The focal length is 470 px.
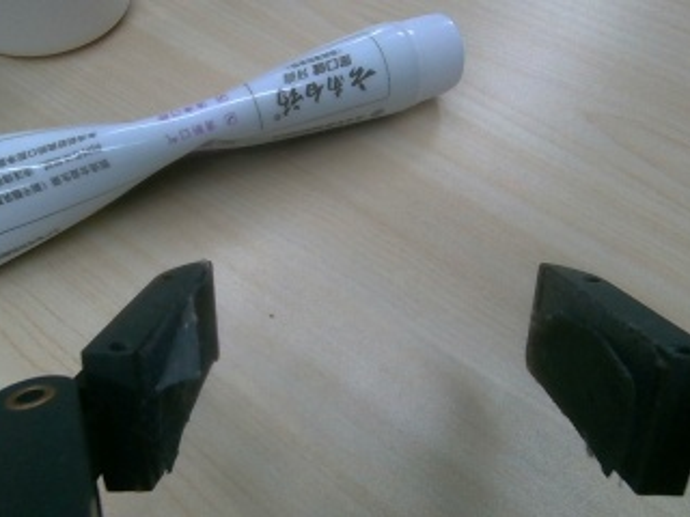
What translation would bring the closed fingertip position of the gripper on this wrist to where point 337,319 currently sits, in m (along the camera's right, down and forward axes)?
(-0.007, 0.011, 0.022)

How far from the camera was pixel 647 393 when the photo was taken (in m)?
0.065

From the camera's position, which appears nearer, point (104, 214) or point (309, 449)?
point (309, 449)

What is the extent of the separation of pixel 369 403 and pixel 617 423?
0.212ft

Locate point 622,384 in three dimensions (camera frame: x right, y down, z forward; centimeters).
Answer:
(4.1, 1.8, 7.0)

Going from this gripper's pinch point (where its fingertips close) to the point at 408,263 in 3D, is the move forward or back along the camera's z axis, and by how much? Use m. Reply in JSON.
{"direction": "forward", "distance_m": 0.032}

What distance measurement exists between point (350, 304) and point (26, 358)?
90 millimetres

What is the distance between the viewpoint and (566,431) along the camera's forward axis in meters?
0.123

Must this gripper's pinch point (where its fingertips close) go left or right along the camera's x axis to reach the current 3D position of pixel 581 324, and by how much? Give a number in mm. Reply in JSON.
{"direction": "right", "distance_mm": 34}

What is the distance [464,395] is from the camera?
0.126m

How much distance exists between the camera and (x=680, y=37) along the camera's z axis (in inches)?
8.13

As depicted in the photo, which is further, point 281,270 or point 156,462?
point 281,270

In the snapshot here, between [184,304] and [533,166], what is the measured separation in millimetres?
134

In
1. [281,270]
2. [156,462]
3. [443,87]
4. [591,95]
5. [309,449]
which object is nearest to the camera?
[156,462]

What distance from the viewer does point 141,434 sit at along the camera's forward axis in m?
0.064

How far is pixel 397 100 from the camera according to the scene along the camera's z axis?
0.513 ft

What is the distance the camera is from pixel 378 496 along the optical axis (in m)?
0.113

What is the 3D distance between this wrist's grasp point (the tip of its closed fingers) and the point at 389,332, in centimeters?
2.7

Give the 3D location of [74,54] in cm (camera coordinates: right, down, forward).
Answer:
(-10.8, -8.1, 18.2)

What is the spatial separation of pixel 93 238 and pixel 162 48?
0.296 feet

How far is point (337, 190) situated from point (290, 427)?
0.252 ft

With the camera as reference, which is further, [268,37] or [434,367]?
[268,37]

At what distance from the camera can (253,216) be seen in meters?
0.150

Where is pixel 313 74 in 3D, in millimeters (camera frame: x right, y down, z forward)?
(-10, -56, 143)

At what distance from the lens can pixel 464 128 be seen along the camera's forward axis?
174 mm

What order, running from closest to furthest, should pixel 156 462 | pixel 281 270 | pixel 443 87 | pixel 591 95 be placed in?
pixel 156 462
pixel 281 270
pixel 443 87
pixel 591 95

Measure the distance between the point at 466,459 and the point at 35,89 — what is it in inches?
7.66
